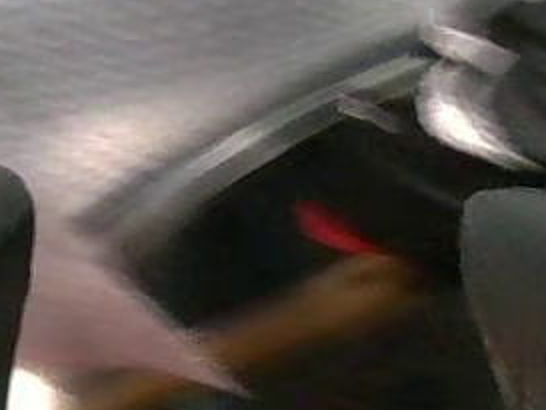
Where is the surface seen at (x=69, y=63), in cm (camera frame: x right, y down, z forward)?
(-5.9, -4.1, 23.1)

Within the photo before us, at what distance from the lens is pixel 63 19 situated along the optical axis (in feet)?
0.70

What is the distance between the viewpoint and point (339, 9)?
0.26m

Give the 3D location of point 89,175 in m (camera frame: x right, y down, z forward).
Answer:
(-0.065, -0.011, 0.289)

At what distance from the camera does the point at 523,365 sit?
9.3 cm

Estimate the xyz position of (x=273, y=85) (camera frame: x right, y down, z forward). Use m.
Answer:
(0.000, -0.041, 0.283)

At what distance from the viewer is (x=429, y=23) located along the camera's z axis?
0.28 meters

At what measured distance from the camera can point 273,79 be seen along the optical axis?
28.1 cm

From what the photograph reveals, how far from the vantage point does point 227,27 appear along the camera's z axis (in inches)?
9.70

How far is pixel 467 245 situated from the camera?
0.11m

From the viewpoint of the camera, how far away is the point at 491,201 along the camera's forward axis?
105 millimetres

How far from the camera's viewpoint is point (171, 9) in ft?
0.75
